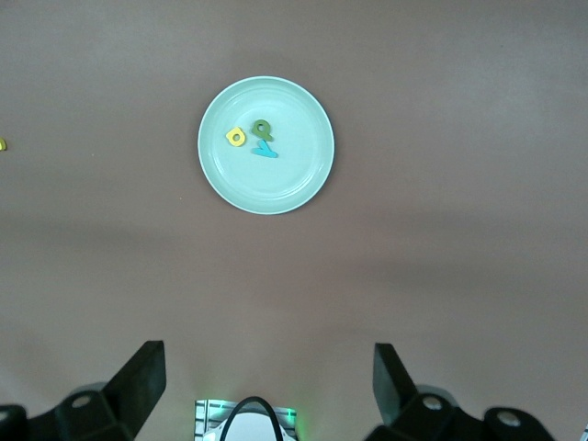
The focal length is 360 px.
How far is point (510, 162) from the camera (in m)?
0.546
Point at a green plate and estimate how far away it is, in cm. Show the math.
Pixel: (260, 183)
Endpoints: (266, 76), (266, 213)
Apparent size = 213 - 76 = 137 px
Actual size ≈ 19.8 cm
Distance = focal length · actual size / apparent size = 360 · 19.8 / 137 = 52.0 cm
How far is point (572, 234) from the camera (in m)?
0.581
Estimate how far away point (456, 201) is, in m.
0.565
